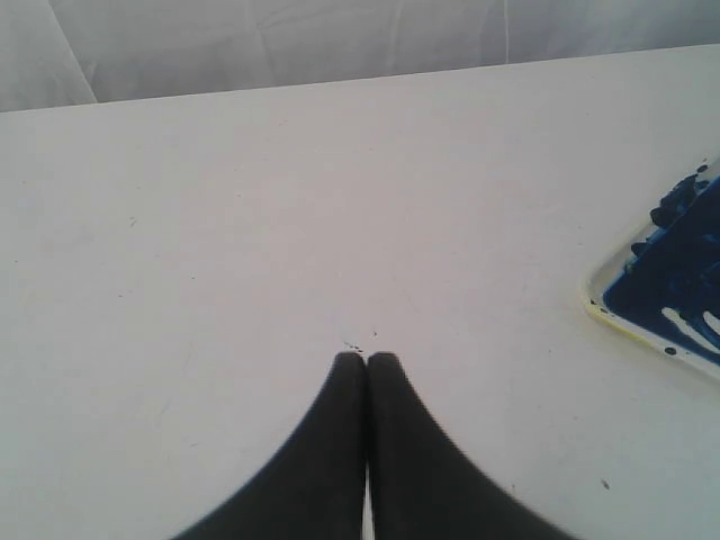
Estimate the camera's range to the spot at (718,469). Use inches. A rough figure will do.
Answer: Roughly 10 inches
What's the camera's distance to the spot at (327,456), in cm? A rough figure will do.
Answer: Roughly 8 centimetres
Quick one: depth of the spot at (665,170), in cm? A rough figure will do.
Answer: Roughly 46 centimetres
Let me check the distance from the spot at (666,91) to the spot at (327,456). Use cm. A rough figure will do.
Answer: Roughly 62 centimetres
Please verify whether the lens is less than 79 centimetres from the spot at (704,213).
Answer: Yes
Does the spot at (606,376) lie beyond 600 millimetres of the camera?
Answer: No
